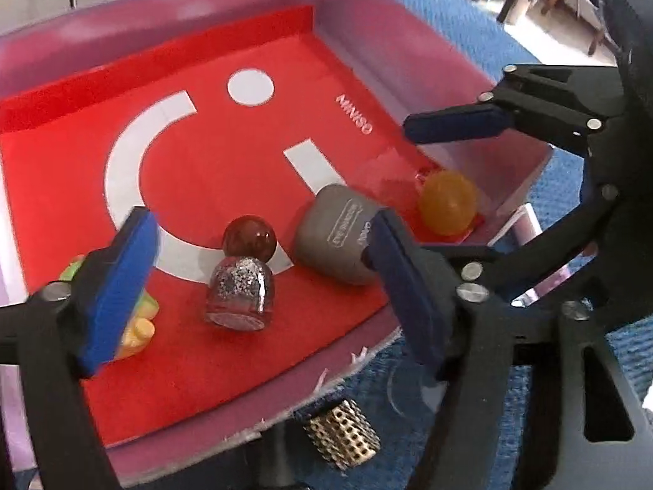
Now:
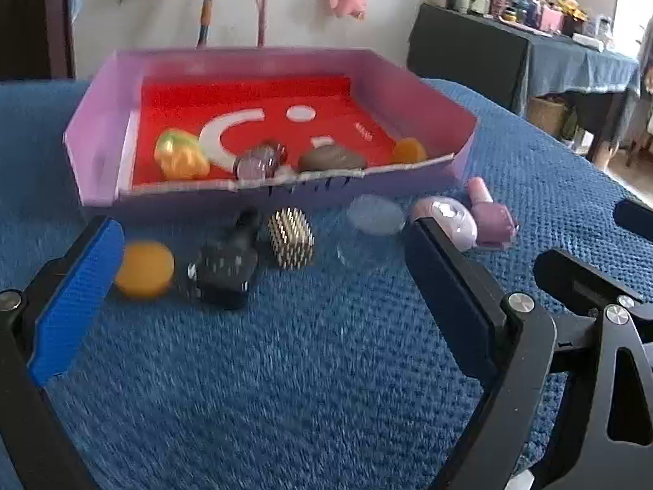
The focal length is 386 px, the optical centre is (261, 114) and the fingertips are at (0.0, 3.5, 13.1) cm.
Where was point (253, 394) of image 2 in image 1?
out of view
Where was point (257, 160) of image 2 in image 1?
[251, 293]
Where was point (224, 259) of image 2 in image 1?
out of view
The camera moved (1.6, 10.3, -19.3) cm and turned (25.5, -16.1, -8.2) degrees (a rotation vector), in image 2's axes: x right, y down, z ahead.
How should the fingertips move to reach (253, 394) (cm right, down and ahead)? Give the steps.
In image 1: out of view, so can't triangulate
Depth by eye ≈ 14.4 cm
Right of the camera ≈ -0.4 cm
Down from the camera ≈ 13.0 cm
From the fingertips = (right, down, depth) − fingertips = (-0.4, 13.0, 14.4) − (0.0, 3.5, 13.1) = (-0.4, 9.5, 1.3) cm
Between the fingers? no
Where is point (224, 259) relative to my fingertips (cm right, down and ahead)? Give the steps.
In image 1: out of view, so can't triangulate
Depth by eye ≈ 20.5 cm
Right of the camera ≈ -2.1 cm
Down from the camera ≈ 8.1 cm
From the fingertips = (right, down, depth) − fingertips = (-2.1, 8.1, 20.5) − (0.0, 3.5, 13.1) = (-2.1, 4.6, 7.4) cm
Between the fingers? no
